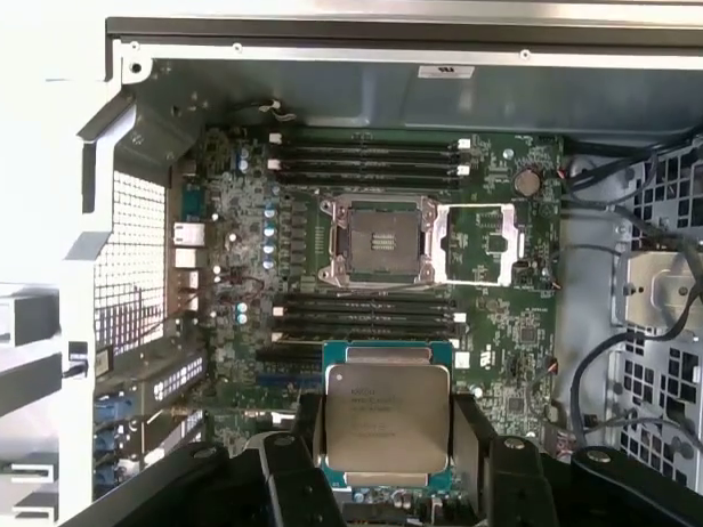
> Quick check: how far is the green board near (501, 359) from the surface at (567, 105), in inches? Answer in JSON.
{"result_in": 7.9}
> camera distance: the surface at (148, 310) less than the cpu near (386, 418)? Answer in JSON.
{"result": false}
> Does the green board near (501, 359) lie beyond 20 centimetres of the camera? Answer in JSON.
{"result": true}
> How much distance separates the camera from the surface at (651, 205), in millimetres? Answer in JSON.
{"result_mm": 351}
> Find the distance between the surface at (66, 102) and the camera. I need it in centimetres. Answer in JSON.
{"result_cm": 22.2}
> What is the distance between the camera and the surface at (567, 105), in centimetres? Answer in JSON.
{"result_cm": 30.7}
